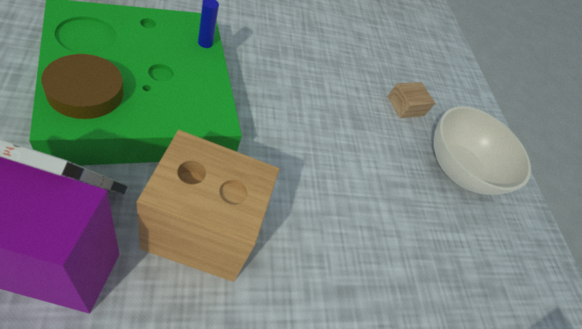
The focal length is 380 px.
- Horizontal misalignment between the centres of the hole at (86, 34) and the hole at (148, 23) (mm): 54
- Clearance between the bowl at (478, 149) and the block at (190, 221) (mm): 187
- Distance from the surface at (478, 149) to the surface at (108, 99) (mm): 372
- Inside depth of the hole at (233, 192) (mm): 4
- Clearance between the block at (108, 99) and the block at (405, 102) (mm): 191
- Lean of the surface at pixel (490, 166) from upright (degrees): 50
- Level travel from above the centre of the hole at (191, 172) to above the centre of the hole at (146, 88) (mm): 107
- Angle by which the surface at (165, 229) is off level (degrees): 90
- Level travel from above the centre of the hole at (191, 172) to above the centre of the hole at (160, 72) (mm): 123
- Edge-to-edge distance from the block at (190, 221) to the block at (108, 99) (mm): 23
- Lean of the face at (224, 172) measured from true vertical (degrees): 90
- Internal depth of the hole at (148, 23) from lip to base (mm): 6
